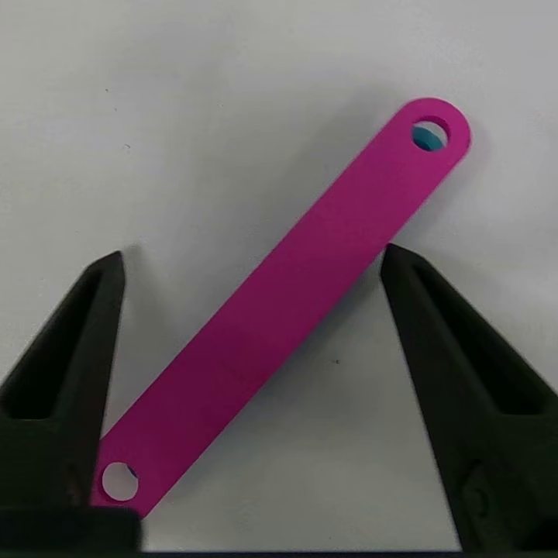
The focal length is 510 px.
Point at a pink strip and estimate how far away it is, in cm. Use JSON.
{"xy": [229, 359], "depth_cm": 11.9}
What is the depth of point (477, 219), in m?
0.133
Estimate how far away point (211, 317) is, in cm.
13.4
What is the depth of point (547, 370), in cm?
12.7
